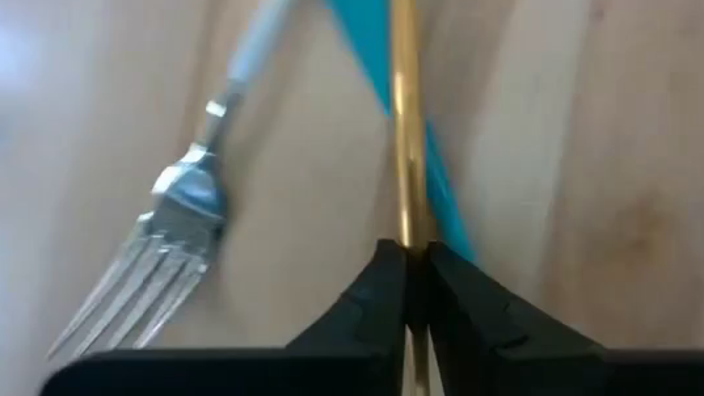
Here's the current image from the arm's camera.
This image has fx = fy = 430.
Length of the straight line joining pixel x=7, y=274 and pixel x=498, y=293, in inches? That's roughly 5.0 in.
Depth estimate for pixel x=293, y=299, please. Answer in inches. Roughly 4.4 in.
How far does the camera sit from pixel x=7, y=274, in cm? That's 12.0 cm.
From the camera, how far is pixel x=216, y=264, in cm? The depth is 11.3 cm.
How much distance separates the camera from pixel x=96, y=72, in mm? It's about 116 mm away.
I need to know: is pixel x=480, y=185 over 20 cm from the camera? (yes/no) no
